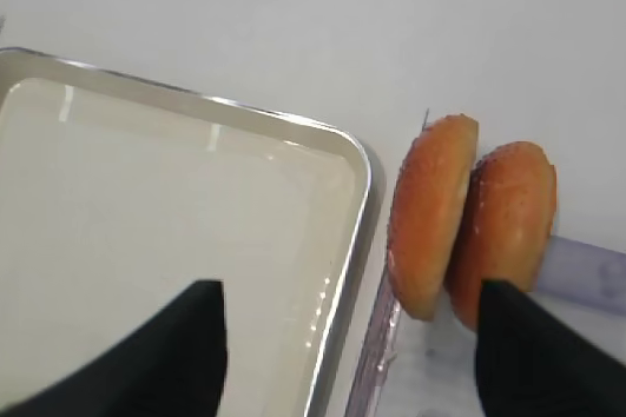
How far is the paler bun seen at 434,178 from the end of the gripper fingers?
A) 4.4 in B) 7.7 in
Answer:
A
